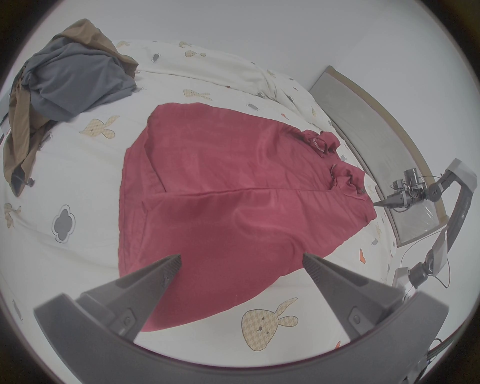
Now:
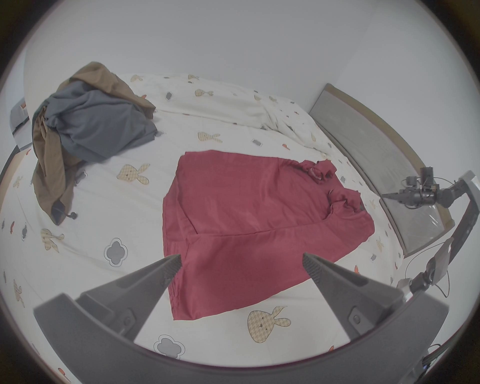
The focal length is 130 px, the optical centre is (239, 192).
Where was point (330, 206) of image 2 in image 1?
[333, 180]
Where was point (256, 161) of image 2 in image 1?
[252, 121]
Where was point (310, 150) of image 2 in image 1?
[309, 125]
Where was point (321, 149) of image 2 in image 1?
[321, 126]
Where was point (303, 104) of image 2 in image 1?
[302, 83]
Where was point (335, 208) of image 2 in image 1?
[339, 182]
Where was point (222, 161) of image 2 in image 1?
[211, 115]
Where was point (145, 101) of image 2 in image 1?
[127, 57]
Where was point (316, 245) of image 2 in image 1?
[325, 221]
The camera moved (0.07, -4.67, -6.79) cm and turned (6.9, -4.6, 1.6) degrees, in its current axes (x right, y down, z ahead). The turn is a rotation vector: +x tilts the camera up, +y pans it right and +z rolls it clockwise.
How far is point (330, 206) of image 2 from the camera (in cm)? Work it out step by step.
In image 1: (333, 180)
Lens distortion: too large to triangulate
Depth: about 37.6 cm
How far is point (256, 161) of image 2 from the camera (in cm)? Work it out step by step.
In image 1: (252, 121)
Lens distortion: too large to triangulate
Depth: about 36.8 cm
